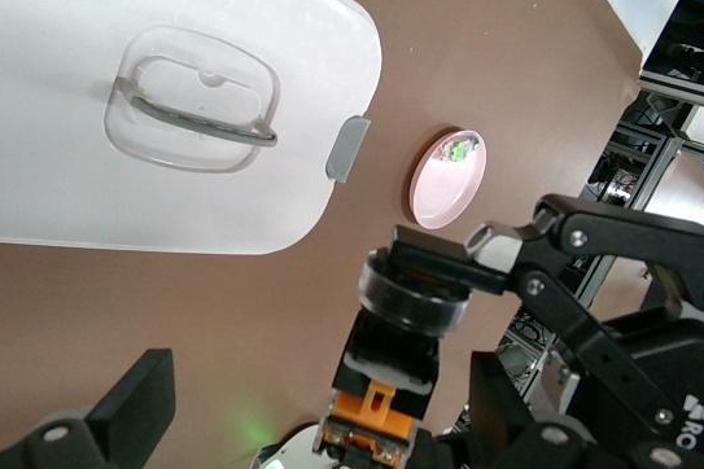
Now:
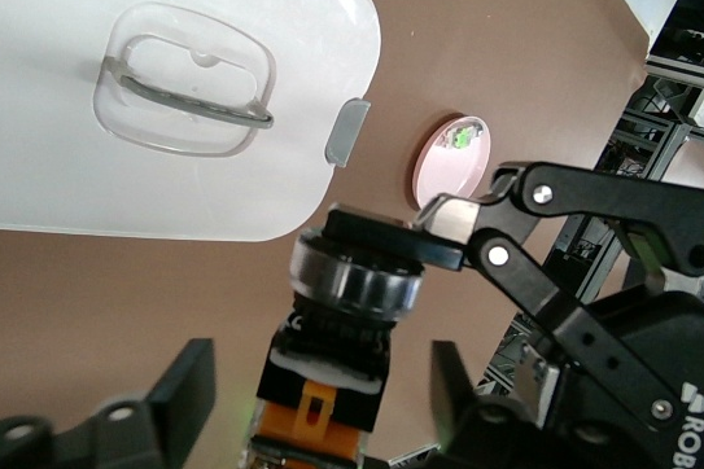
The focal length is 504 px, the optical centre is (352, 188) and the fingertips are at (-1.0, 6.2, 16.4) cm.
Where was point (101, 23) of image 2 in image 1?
[114, 46]
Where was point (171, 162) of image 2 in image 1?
[177, 178]
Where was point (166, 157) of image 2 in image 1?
[172, 173]
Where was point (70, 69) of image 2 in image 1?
[83, 89]
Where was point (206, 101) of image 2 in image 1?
[213, 120]
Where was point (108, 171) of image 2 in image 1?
[116, 187]
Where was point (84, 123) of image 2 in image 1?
[95, 141]
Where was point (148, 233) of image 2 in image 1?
[151, 247]
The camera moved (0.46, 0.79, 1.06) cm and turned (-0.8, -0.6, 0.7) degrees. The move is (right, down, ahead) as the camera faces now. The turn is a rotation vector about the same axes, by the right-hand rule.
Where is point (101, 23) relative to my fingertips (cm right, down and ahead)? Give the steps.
In image 1: (114, 46)
Lens distortion: small
Without the rotation = (114, 46) rotated by (0.8, 0.6, -0.7) degrees = (118, 42)
Parallax in y = 42 - 23 = 19 px
Pixels from centre = 42 - 188 = -146 px
Depth = (focal length * move down - pixels from centre * move ahead) / parallax = (504 * 0.79 - (-146) * 1.06) / 19 = (398.16 - (-154.76)) / 19 = 552.92 / 19 = 29.1 cm
Right of the camera ≈ -14.7 cm
Down from the camera ≈ -9.6 cm
Offset = (right, down, depth) - fingertips = (-14.7, -9.6, 29.1) - (-1.0, 6.2, 16.4) = (-13.7, -15.8, 12.7) cm
Would closing now pinch that exact spot? no
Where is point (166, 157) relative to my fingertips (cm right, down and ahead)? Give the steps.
In image 1: (172, 173)
Lens distortion: small
Without the rotation = (172, 173) rotated by (0.8, 0.6, -0.7) degrees = (178, 168)
Parallax in x = 178 - 166 = 12 px
Pixels from centre = 178 - 352 = -174 px
Depth = (focal length * move right - pixels from centre * move ahead) / parallax = (504 * 0.46 - (-174) * 1.06) / 12 = (231.84 - (-184.44)) / 12 = 416.28 / 12 = 34.7 cm
Right of the camera = (x - centre x) * depth / focal length = (166 - 352) * 34.7 / 504 = -12.8 cm
Down from the camera = (y - centre y) * depth / focal length = (157 - 188) * 34.7 / 504 = -2.1 cm
Offset = (right, down, depth) - fingertips = (-12.8, -2.1, 34.7) - (-1.0, 6.2, 16.4) = (-11.8, -8.3, 18.3) cm
Would closing now pinch that exact spot? no
